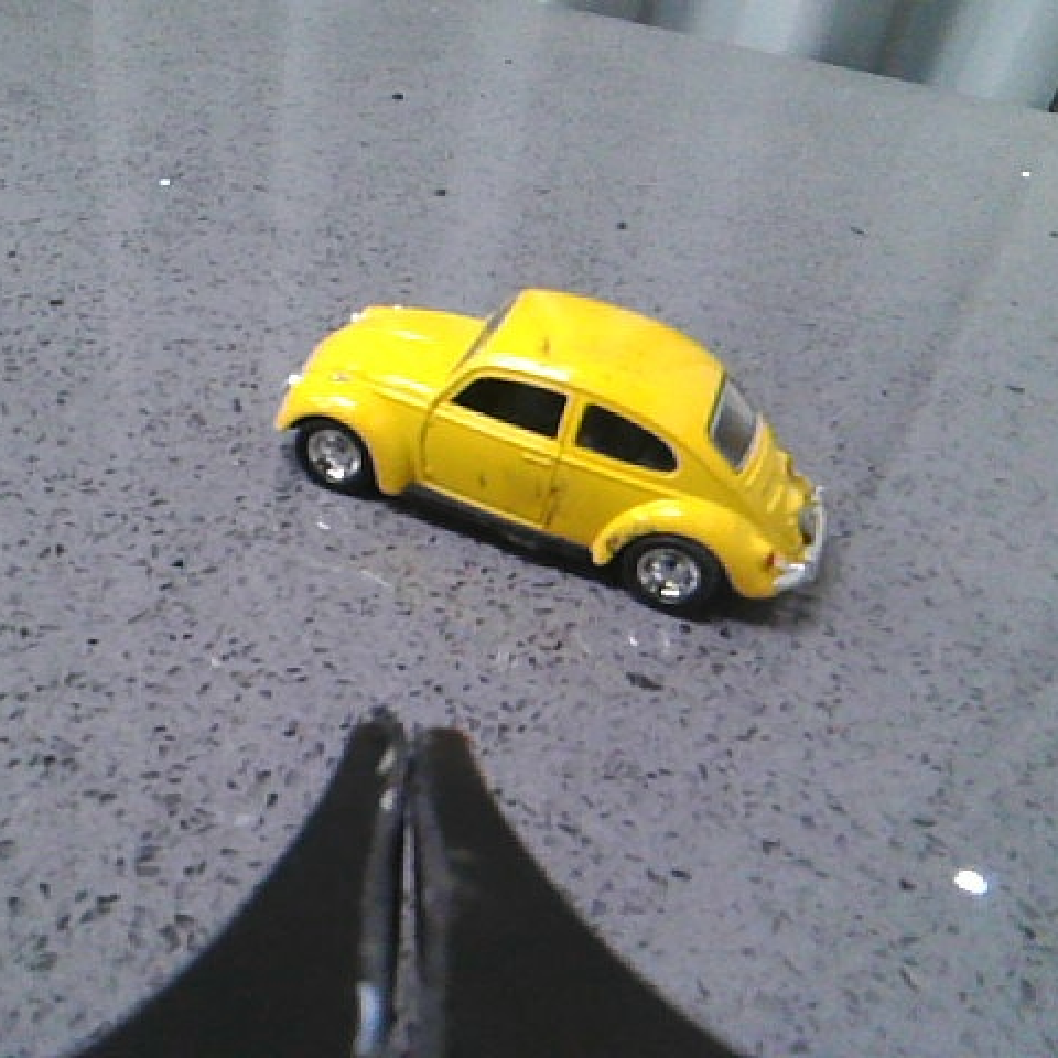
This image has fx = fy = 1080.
The breadth of the yellow beetle is about 4.8 centimetres.
The length of the yellow beetle is about 10.6 centimetres.
